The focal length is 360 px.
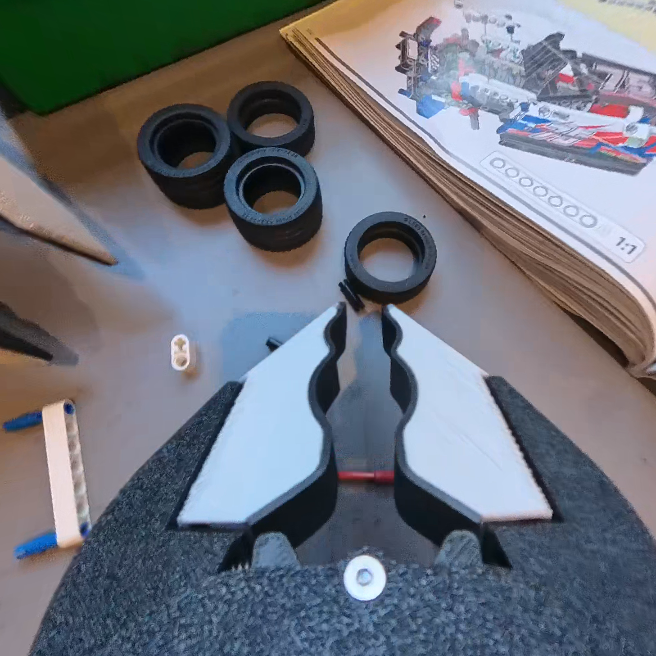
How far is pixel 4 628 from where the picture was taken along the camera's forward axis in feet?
0.467

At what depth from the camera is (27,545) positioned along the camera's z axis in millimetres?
145

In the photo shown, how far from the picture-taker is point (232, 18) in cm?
21.8

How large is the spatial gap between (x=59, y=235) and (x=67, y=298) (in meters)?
0.053

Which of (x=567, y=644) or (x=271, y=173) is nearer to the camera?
(x=567, y=644)

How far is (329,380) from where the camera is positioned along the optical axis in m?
0.105

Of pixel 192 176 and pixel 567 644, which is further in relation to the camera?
pixel 192 176

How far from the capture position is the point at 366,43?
206 millimetres

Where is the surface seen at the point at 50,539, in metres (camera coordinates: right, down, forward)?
(-0.102, 0.080, 0.145)

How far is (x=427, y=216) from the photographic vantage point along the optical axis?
0.186m

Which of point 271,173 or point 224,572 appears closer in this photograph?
point 224,572

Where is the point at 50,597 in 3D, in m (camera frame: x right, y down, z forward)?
(-0.103, 0.102, 0.144)

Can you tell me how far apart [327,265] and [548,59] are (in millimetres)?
167

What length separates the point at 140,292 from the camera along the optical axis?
0.596ft

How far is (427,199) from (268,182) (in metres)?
0.082

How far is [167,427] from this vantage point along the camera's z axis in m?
0.162

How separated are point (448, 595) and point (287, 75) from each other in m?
0.252

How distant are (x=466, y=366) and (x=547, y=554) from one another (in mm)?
51

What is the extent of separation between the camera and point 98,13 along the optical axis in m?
0.188

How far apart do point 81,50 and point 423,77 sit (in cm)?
16.9

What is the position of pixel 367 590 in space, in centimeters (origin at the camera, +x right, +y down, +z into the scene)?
(0.6, 3.8, 5.0)
